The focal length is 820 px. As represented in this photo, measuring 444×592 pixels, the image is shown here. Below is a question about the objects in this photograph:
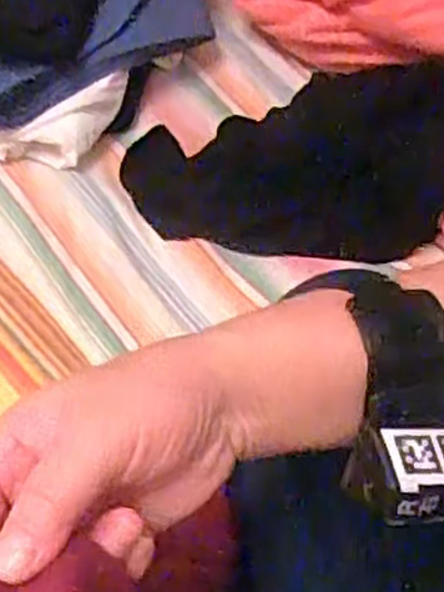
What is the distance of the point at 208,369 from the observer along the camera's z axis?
0.307 m

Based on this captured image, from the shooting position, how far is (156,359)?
0.308m

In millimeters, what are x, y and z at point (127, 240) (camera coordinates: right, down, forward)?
(-77, -45, 658)

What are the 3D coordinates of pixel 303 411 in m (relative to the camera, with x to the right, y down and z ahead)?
(0.031, 0.044, 0.322)

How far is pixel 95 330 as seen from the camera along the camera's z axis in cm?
61.1

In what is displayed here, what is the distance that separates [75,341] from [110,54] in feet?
0.897

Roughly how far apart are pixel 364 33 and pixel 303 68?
0.241 ft

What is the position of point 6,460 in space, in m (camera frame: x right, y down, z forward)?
(-0.076, 0.058, 0.286)

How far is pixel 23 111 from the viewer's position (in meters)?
0.663

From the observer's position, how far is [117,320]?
24.44 inches

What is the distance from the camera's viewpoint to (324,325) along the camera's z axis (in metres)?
0.329

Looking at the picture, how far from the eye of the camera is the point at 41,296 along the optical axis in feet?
2.066

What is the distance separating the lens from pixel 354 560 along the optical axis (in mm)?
455

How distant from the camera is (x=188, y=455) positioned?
0.297m
